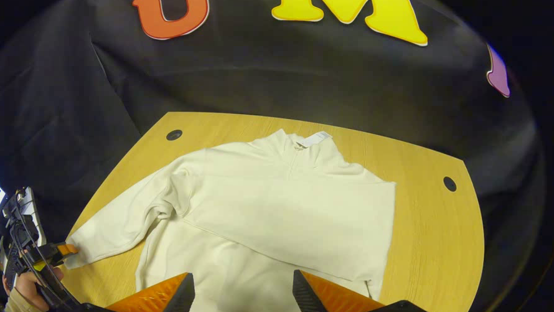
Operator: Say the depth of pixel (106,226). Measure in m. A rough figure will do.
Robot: ~0.32 meters
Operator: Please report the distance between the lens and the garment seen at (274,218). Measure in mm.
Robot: ~355 millimeters
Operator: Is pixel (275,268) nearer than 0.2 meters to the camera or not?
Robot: no
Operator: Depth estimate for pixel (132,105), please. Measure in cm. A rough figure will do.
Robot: ~72 centimeters
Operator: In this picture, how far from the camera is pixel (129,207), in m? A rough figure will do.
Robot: ~0.37 meters
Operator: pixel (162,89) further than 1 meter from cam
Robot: no
